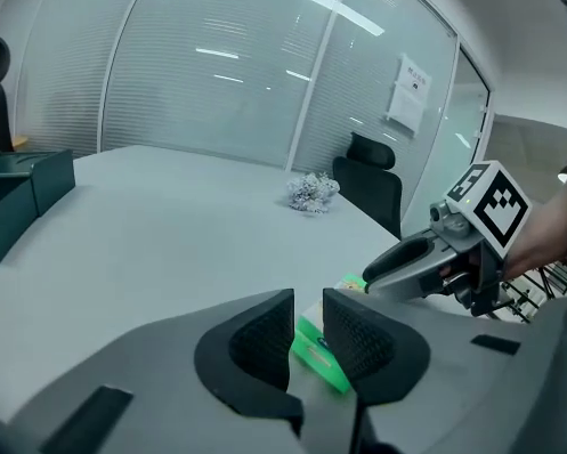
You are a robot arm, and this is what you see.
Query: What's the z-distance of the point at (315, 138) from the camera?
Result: Approximately 91.2 cm
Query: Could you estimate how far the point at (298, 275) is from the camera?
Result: Approximately 23.3 cm
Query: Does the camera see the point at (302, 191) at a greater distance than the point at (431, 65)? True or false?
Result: False
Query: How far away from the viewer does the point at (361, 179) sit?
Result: Approximately 86.4 cm
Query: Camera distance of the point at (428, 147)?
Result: Approximately 105.1 cm
